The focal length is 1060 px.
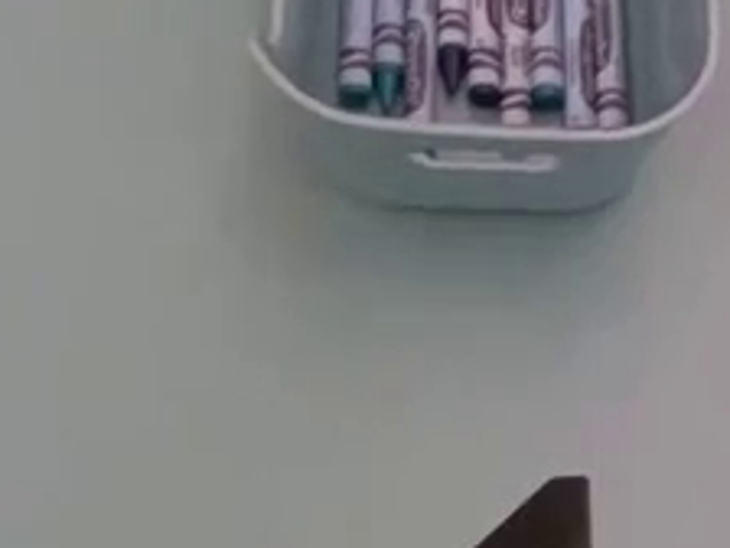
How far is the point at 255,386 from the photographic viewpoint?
272mm

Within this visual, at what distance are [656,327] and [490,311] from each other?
4.4cm

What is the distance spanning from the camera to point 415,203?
0.916 feet

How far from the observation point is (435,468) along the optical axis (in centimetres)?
26.0

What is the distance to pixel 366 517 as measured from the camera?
25.7 centimetres

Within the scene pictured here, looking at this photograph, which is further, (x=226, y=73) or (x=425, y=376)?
(x=226, y=73)

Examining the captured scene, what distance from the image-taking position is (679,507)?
0.822 feet

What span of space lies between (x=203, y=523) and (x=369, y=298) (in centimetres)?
6.7

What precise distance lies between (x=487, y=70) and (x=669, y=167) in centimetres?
5.6

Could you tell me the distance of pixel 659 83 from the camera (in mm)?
274

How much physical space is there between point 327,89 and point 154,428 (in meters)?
0.099

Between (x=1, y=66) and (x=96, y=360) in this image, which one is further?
(x=1, y=66)

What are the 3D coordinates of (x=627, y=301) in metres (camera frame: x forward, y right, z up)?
(0.273, 0.068, -0.007)

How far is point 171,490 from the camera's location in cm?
26.4

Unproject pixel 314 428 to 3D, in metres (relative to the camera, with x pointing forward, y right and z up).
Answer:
(0.267, -0.011, -0.038)

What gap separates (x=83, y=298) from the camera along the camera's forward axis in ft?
0.934

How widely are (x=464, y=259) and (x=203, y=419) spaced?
75mm

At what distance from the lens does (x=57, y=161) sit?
0.301 meters

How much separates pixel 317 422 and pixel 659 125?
10.9 centimetres

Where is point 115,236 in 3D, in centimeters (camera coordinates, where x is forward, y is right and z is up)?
(29.1, -5.9, 0.9)

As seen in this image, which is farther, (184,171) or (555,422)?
(184,171)
